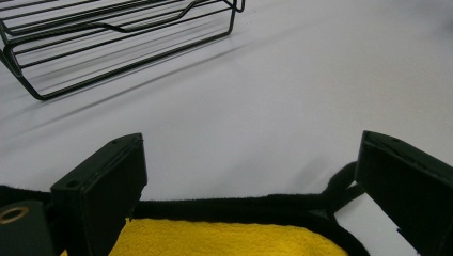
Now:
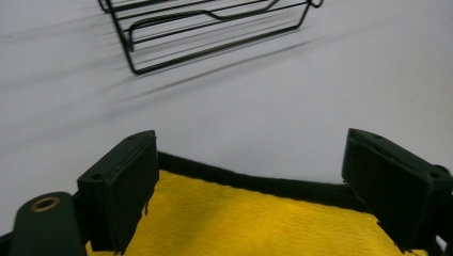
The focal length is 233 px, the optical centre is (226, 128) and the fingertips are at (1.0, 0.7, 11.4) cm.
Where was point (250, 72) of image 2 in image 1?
[177, 84]
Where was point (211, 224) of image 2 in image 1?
out of view
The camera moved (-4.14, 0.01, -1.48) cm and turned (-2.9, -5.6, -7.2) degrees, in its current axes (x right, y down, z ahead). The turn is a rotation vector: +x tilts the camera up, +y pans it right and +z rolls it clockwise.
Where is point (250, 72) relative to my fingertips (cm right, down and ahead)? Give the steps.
Same point in image 1: (177, 84)
Lens distortion: small
Without the rotation = (177, 84) rotated by (2.9, 5.6, 7.2) degrees = (206, 68)
Parallax in x = 206 − 250 = -44 px
Pixels from centre = 206 − 226 = -20 px
Depth = (focal length × move right − pixels from centre × move ahead) ÷ parallax = (233 × (-4.14) − (-20) × (-1.48)) ÷ (-44) = (-964.62 − 29.6) ÷ (-44) = -994.22 ÷ (-44) = 22.6 cm
Right of the camera = (x − centre x) × depth ÷ focal length = (250 − 226) × 22.6 ÷ 233 = 2.3 cm
Down from the camera = (y − centre y) × depth ÷ focal length = (72 − 128) × 22.6 ÷ 233 = -5.4 cm
Offset = (right, down, depth) − fingertips = (2.3, -5.4, 22.6) − (1.0, 0.7, 11.4) = (1.3, -6.1, 11.2) cm
Would closing now pinch that exact spot? no
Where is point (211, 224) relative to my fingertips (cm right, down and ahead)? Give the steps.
Same point in image 1: out of view, so can't triangulate
Depth by eye ≈ 14.1 cm
Right of the camera = (x − centre x) × depth ÷ focal length = (211 − 226) × 14.1 ÷ 233 = -0.9 cm
Down from the camera = (y − centre y) × depth ÷ focal length = (224 − 128) × 14.1 ÷ 233 = 5.8 cm
Offset = (right, down, depth) − fingertips = (-0.9, 5.8, 14.1) − (1.0, 0.7, 11.4) = (-1.9, 5.1, 2.7) cm
Would closing now pinch that exact spot? no
